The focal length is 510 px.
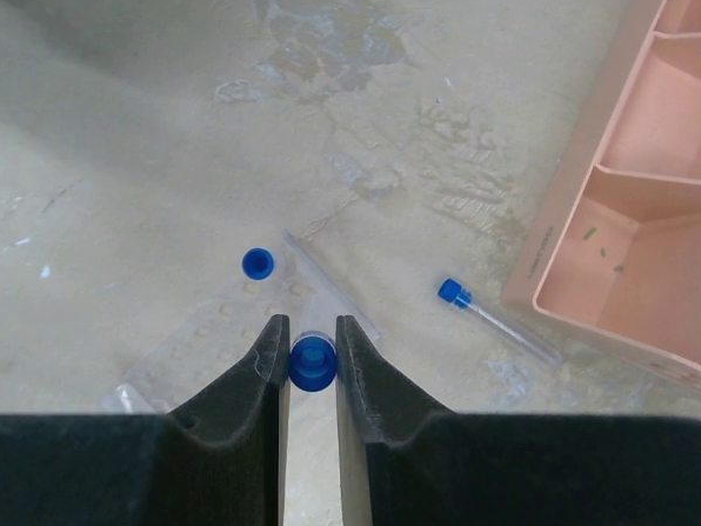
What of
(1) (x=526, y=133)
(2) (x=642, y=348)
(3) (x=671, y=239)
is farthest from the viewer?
(1) (x=526, y=133)

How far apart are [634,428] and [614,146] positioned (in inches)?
11.66

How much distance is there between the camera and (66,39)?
0.288 m

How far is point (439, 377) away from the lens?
307 millimetres

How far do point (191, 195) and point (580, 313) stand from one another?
0.242 m

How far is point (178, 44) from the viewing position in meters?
0.295

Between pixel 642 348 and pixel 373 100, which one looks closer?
pixel 642 348

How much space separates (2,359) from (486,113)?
31.9 cm

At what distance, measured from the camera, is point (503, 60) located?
317 mm

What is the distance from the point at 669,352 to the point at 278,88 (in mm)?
249

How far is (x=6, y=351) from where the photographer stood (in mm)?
279

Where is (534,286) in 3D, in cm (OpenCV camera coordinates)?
(9.6, 1.3, 27.5)

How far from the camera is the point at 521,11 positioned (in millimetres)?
319

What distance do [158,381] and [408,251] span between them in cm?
16.5

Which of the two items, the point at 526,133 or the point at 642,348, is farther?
the point at 526,133

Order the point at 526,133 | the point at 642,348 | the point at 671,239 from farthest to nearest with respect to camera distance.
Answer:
the point at 526,133
the point at 671,239
the point at 642,348

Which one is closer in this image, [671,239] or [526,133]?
[671,239]

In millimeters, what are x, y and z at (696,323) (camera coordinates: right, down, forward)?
(160, 28, 244)

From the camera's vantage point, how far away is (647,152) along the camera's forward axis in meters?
0.298

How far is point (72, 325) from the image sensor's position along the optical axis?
28.4cm

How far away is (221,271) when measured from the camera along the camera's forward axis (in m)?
0.294

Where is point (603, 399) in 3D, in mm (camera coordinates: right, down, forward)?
(154, 83, 318)

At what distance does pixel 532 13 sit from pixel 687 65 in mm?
91
